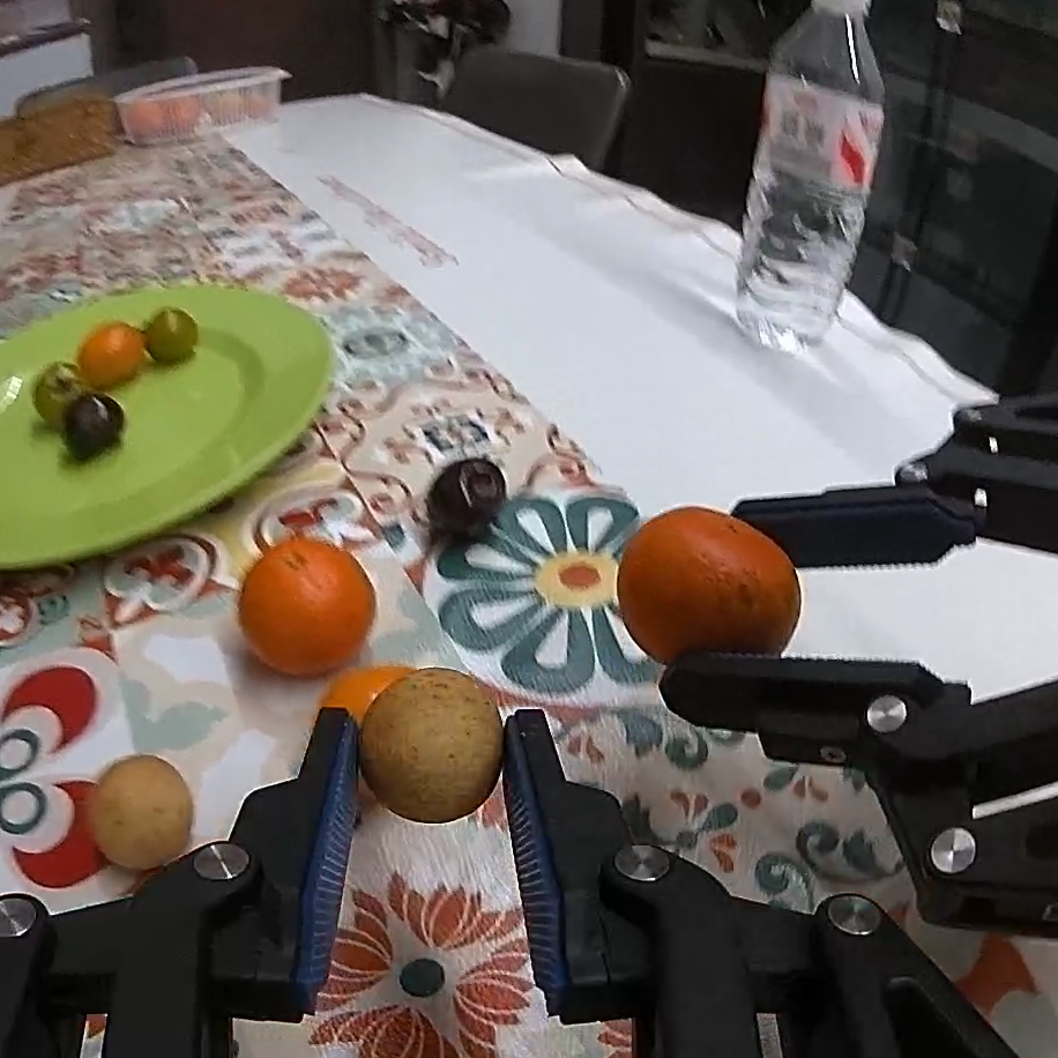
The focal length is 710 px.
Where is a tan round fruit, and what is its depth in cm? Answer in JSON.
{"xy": [433, 744], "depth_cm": 11.4}
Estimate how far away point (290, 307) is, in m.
0.338
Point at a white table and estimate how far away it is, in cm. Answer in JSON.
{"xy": [612, 308], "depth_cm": 38.7}
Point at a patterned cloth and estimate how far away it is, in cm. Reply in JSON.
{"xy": [427, 978], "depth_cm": 14.1}
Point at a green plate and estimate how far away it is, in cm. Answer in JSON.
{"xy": [0, 516], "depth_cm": 24.5}
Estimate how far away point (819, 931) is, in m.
0.064
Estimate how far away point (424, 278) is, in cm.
41.6
